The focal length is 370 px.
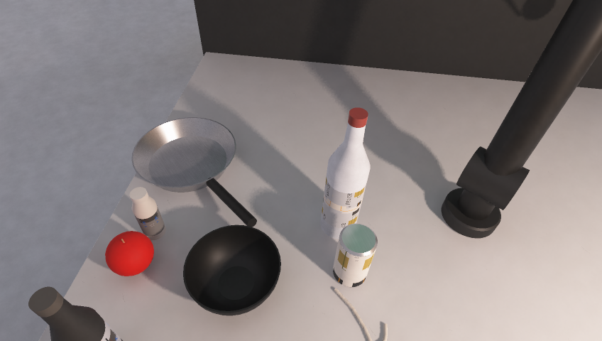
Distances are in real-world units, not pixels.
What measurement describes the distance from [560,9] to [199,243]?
1.147 metres

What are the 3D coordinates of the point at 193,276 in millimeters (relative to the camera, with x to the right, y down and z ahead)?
(-193, 191, 663)

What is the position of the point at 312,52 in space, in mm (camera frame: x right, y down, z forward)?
(39, -391, 1222)

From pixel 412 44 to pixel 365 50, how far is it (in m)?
0.144

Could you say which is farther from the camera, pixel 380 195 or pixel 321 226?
pixel 380 195

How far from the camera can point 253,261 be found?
719 mm

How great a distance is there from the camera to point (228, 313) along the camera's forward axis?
59.3 cm

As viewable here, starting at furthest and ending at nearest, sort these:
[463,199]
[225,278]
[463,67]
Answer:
[463,67]
[463,199]
[225,278]

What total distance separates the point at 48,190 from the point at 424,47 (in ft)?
5.372

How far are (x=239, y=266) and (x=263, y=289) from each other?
0.074m

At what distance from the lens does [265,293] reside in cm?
66.0

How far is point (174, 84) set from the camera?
7.224 feet

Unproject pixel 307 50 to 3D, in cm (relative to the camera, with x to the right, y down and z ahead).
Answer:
(2.0, -39.7, 121.9)

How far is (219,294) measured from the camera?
26.67 inches

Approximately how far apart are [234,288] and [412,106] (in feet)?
2.411

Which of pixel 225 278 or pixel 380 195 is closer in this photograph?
pixel 225 278

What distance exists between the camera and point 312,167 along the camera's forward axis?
35.93 inches

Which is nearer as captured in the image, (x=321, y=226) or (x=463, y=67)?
(x=321, y=226)

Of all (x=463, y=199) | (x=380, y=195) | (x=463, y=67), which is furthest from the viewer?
(x=463, y=67)

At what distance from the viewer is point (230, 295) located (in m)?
0.678

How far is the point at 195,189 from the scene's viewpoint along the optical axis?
83.7cm

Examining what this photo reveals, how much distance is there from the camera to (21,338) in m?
1.202

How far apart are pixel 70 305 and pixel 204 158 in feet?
1.614
